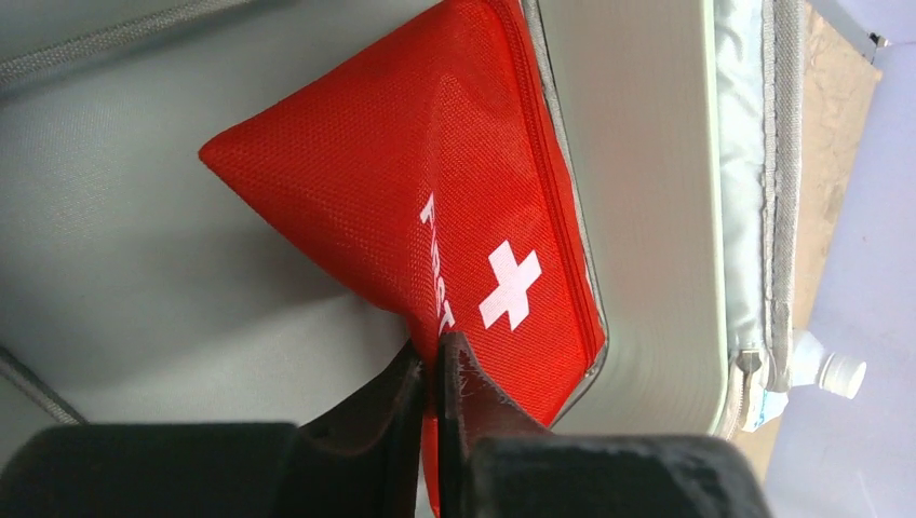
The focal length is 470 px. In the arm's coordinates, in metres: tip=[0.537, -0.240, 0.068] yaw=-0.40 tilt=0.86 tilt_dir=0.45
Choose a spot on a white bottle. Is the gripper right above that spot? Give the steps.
White bottle: at (825, 369)
Where the gripper would land: (379, 308)
Error right in the image ≈ 0.314 m
Error up in the image ≈ -0.088 m
Image right, in the arm's axes = (cos(yaw), sin(yaw)) = (cos(-0.40), sin(-0.40)) = (0.921, -0.389)
Image up, in the arm's axes = (-sin(yaw), cos(yaw)) = (0.389, 0.921)
Move = error right × image right + error up × image up = 0.314 × (0.921, -0.389) + (-0.088) × (0.389, 0.921) = (0.255, -0.203) m
New position = tip + move = (0.537, -0.240) + (0.255, -0.203) = (0.792, -0.443) m
Distance to move = √(0.255² + (-0.203)²) = 0.326 m
Lined up (within 0.02 m)? 0.326 ≥ 0.02, so no
